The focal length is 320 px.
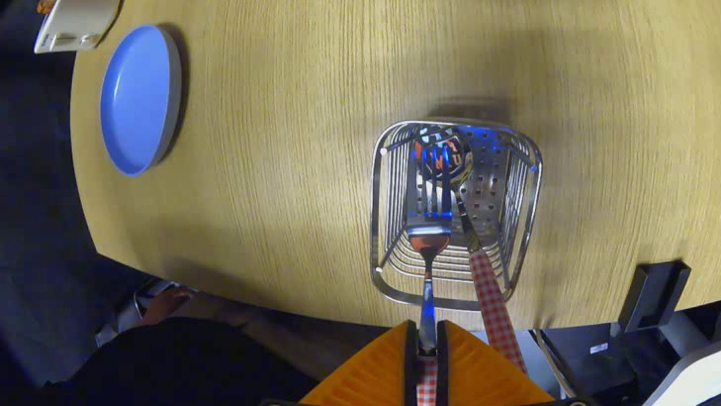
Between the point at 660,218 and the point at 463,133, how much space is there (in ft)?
0.597

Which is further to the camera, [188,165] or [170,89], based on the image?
[188,165]

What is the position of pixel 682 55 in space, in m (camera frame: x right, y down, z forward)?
(0.239, -0.133, 0.127)

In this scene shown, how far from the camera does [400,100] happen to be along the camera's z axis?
225mm

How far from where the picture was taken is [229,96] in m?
0.279

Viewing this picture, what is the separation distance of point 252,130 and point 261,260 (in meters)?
0.149

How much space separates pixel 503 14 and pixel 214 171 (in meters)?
0.307

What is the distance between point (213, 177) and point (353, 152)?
0.163 m

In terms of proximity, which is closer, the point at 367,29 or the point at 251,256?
the point at 367,29

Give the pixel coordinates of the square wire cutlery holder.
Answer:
(380, 201)

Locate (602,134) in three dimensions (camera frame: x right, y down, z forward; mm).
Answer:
(169, -56, 178)

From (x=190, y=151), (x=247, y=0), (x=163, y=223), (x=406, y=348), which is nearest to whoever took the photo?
(x=406, y=348)

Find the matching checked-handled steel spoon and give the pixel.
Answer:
(490, 289)

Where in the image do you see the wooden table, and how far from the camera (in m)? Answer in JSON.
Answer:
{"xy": [628, 72], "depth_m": 0.155}

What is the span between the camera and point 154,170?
0.356m

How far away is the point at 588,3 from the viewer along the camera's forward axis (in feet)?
0.488

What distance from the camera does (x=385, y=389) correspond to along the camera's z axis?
0.290ft

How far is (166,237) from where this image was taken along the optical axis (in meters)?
0.385

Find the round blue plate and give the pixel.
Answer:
(136,100)

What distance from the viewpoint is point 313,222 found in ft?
0.932

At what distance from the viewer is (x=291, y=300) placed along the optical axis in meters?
0.328

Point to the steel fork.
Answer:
[426, 239]
